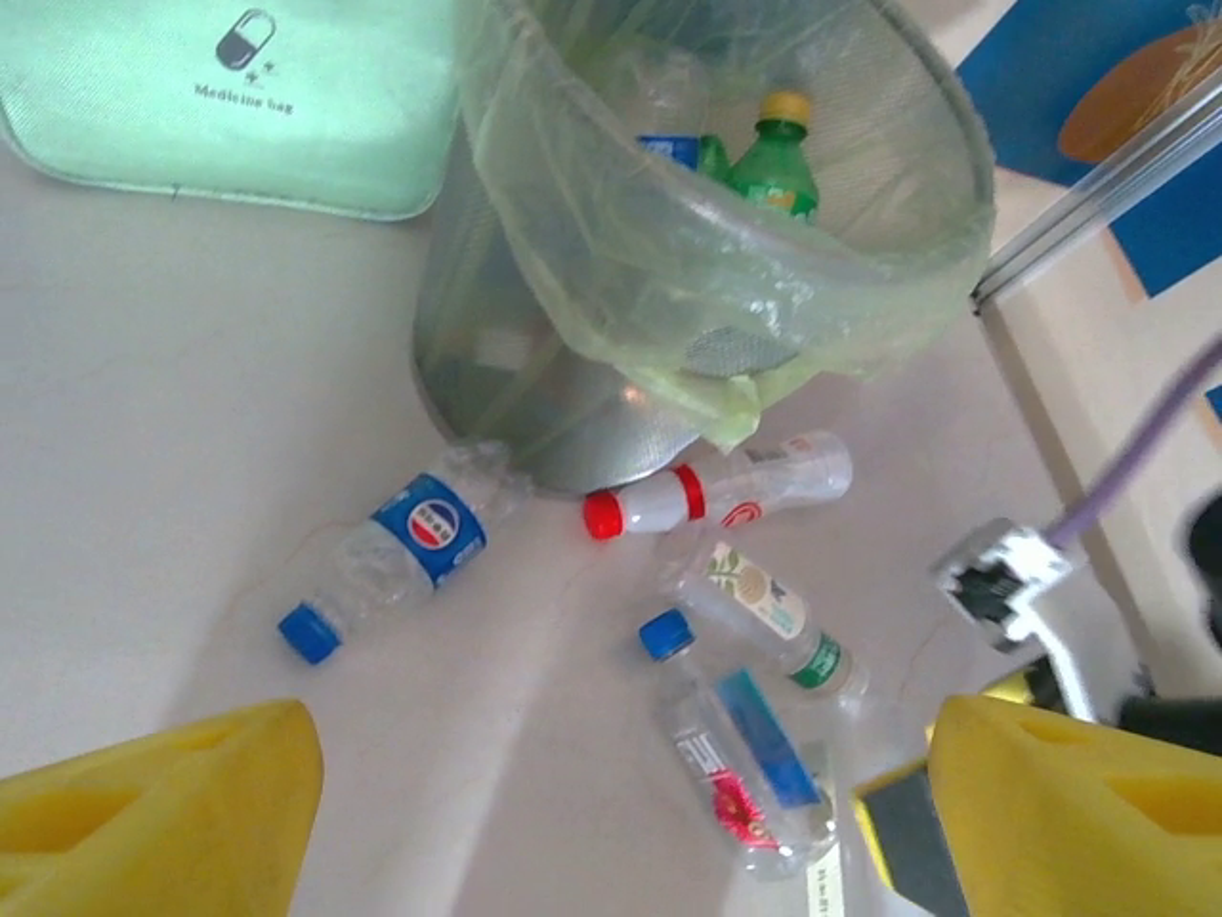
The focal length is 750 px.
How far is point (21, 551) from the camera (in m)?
0.372
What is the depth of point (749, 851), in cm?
45.5
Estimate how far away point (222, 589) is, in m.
0.402
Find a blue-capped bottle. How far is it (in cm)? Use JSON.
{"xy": [426, 533], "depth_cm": 40.5}
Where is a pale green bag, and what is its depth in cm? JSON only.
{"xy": [298, 104], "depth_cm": 45.0}
